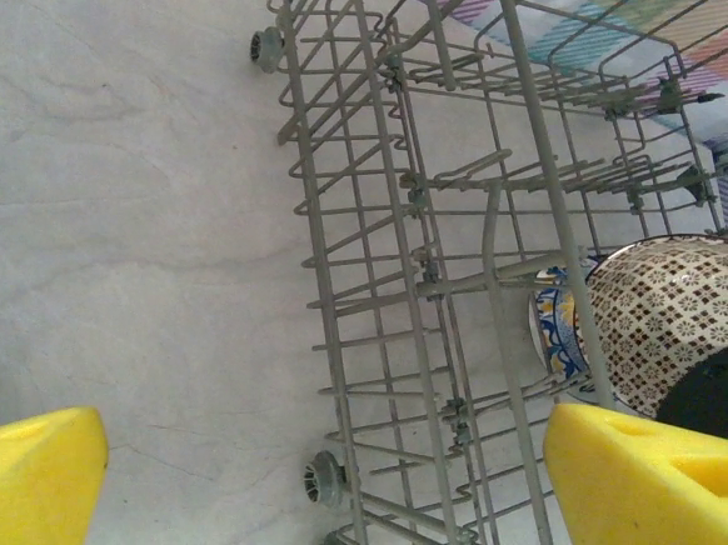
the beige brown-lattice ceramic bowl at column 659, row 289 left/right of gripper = right
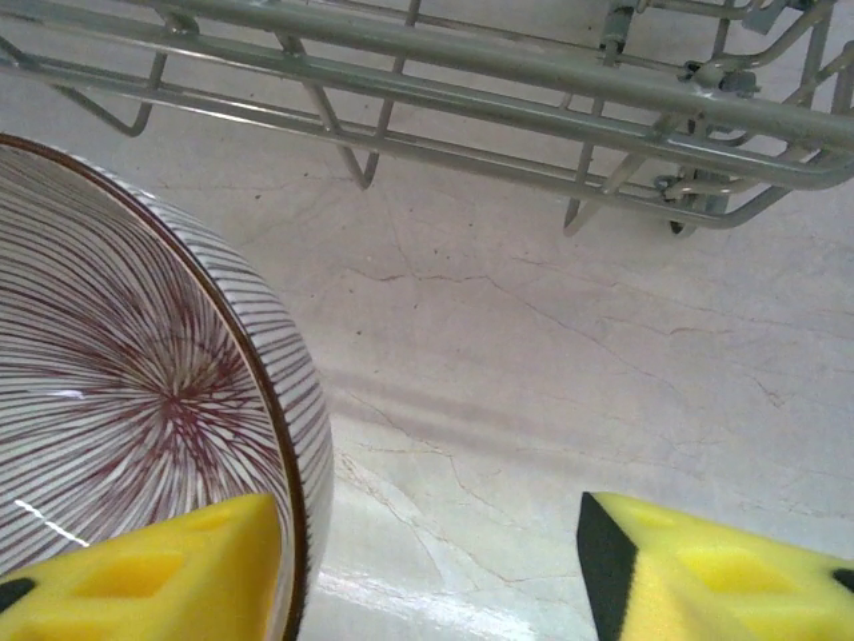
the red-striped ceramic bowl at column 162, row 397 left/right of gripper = left
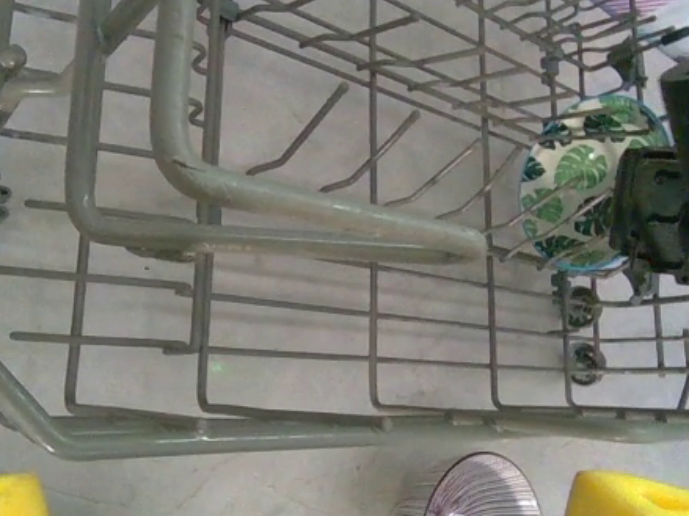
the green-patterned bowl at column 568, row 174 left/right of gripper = right
